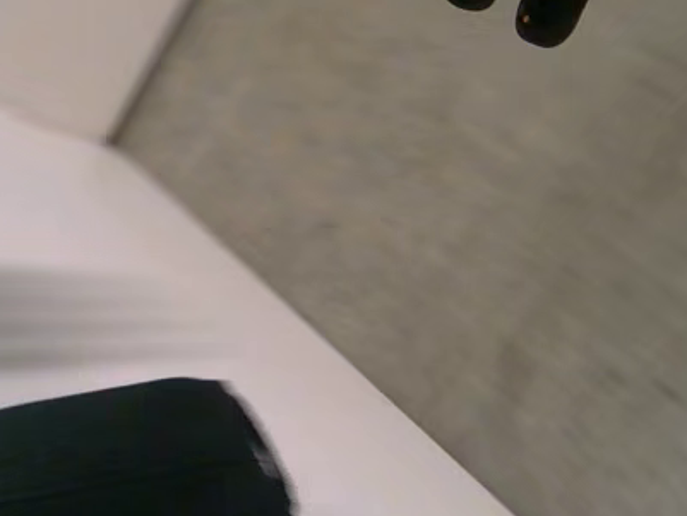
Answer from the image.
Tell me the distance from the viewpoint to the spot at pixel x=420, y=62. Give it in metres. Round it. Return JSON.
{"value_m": 0.71}
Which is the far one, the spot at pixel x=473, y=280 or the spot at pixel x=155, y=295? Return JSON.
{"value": "spot at pixel x=473, y=280"}
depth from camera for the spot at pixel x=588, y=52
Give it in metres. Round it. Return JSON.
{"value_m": 0.64}
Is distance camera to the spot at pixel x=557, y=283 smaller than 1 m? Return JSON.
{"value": true}
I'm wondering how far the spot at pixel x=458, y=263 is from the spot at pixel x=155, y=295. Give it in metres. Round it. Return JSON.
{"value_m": 0.30}
